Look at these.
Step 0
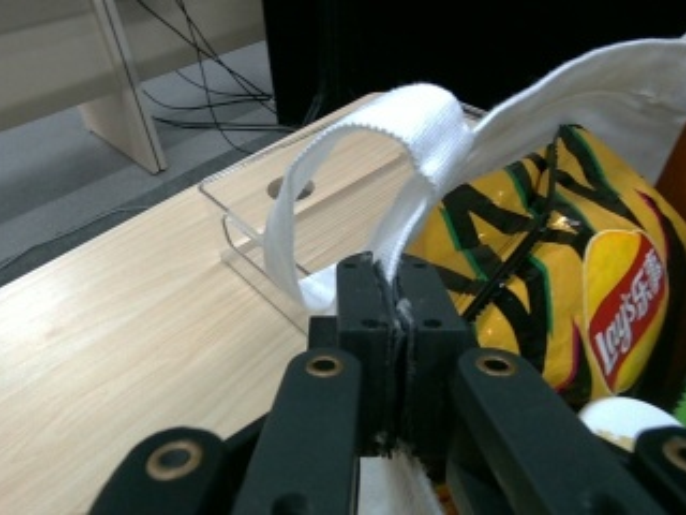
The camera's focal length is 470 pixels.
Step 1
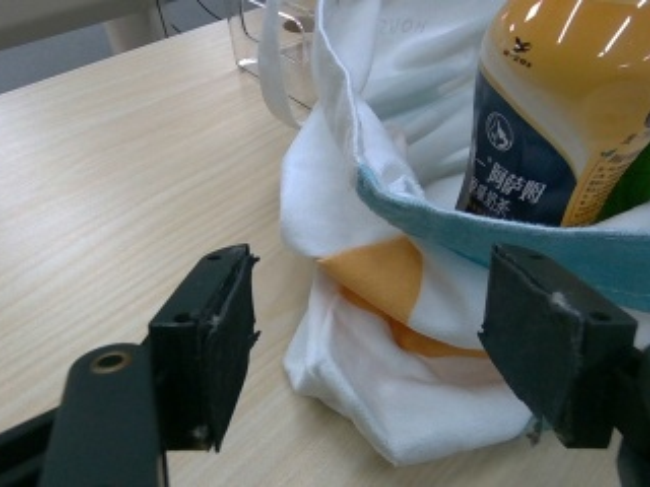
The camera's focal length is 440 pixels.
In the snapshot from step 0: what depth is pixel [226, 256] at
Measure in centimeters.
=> The camera is 41.3 cm from pixel [226, 256].
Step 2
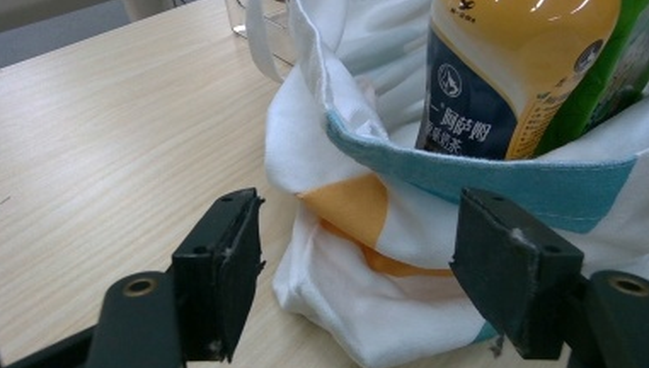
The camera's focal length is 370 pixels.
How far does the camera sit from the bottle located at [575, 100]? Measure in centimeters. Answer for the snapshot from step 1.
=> About 12.1 cm from the camera.
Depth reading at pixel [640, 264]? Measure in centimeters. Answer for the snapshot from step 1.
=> I'd say 11.2 cm.
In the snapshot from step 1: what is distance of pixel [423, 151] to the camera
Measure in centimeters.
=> Pixel [423, 151] sits about 29.3 cm away.
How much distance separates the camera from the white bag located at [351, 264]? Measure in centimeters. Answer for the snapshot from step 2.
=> Somewhere near 17.6 cm.
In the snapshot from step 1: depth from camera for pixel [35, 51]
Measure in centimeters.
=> Maybe 177.3 cm.
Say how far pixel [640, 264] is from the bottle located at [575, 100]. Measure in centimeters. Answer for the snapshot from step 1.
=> Best guess: 4.8 cm.
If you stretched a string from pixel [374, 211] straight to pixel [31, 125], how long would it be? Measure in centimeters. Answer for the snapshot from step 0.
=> Best guess: 214.8 cm.
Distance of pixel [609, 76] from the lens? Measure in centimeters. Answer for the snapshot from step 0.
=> Around 20.4 cm.
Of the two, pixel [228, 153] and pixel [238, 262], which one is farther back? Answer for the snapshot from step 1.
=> The farther one is pixel [228, 153].
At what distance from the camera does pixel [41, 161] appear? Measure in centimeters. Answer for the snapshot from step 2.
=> Approximately 26.7 cm.
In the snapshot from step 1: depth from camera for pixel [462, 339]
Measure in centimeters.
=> Depth: 14.8 cm.
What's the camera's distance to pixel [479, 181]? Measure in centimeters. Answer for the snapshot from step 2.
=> 9.6 cm or so.
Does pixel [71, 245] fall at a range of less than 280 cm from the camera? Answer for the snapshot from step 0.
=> Yes
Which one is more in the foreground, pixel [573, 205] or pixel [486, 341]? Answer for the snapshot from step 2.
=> Pixel [573, 205] is the nearer one.
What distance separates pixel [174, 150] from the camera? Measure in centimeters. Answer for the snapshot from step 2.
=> Roughly 26.9 cm.
